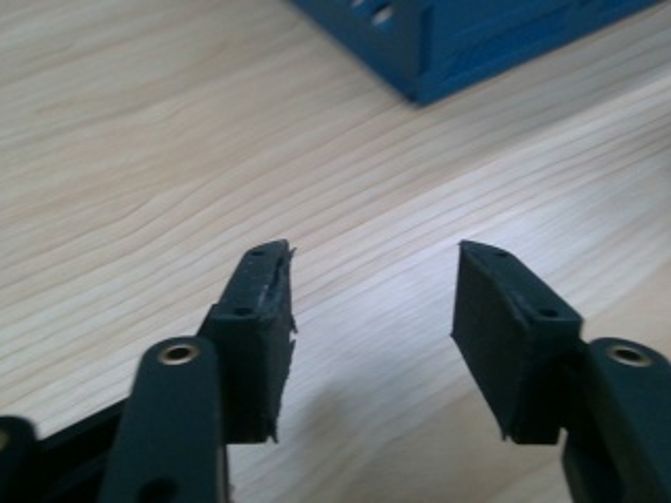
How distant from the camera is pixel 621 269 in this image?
13.6 cm

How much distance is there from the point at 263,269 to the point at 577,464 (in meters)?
0.061

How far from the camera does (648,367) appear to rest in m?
0.063

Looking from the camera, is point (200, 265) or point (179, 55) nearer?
point (200, 265)

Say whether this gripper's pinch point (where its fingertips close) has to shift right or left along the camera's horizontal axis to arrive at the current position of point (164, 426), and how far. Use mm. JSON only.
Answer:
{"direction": "left", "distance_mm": 29}

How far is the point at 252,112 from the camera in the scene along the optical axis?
20.1cm

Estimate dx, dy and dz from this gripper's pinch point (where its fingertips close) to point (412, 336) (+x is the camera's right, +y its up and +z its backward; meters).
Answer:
(0.014, -0.017, -0.016)

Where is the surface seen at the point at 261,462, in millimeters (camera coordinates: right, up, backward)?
(-19, -53, -114)

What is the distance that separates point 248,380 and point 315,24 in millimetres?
219

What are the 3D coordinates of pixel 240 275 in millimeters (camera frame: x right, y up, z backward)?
(-18, -5, -86)

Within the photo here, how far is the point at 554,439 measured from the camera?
0.076m

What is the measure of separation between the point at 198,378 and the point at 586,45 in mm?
223

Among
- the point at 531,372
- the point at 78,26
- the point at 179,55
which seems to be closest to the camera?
the point at 531,372

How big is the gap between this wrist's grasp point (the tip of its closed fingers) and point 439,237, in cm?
4.6

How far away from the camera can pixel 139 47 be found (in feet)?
0.822

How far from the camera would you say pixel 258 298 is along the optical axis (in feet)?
0.254

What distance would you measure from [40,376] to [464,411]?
0.403ft

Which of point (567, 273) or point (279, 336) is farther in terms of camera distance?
point (567, 273)

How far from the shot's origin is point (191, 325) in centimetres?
13.9

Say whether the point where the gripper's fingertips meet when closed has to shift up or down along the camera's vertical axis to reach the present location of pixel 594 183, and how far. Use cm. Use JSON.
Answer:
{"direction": "up", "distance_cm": 3.1}

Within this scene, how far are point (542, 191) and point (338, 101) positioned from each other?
9.3cm

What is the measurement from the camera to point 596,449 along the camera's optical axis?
0.065 m

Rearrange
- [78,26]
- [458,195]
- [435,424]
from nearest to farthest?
[435,424], [458,195], [78,26]

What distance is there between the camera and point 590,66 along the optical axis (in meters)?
0.196

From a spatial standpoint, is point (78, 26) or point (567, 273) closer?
point (567, 273)

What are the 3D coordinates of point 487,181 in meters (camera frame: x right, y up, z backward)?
(0.054, 0.025, -0.162)
